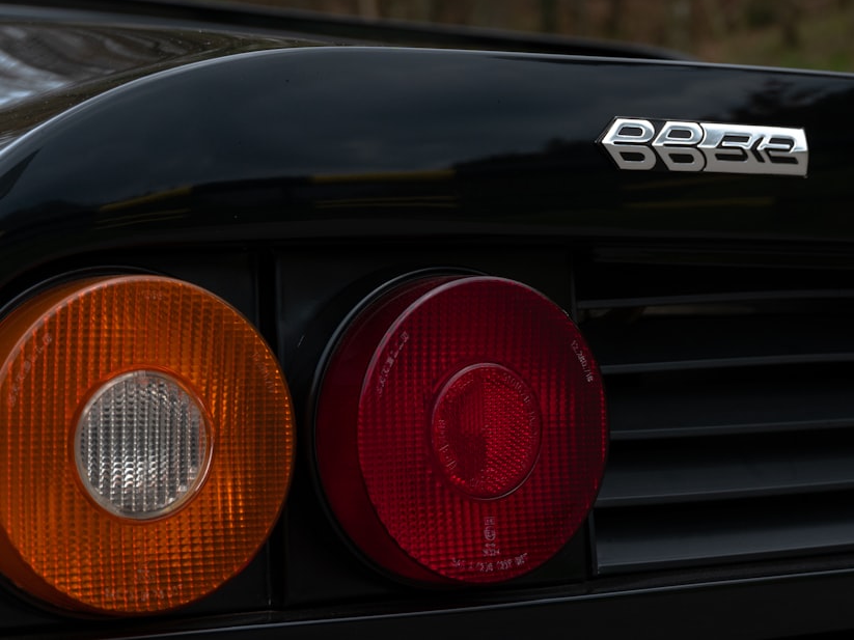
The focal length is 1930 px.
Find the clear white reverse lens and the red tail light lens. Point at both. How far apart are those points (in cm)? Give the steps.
Clear white reverse lens: at (142, 445), depth ≈ 80.5 cm
Red tail light lens: at (461, 430), depth ≈ 86.3 cm
Offset across the image ≈ 13.1 cm
Depth offset = 86.3 - 80.5 = 5.8 cm
Distance = √(offset across the image² + depth offset²) = √(13.1² + 5.8²) = 14.3 cm
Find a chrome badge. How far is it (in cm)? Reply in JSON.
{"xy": [706, 146], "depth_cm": 93.9}
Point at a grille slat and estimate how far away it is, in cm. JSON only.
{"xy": [798, 529], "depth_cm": 100.8}
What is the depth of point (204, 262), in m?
0.864
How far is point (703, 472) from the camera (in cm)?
99.1
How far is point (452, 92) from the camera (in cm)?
90.8
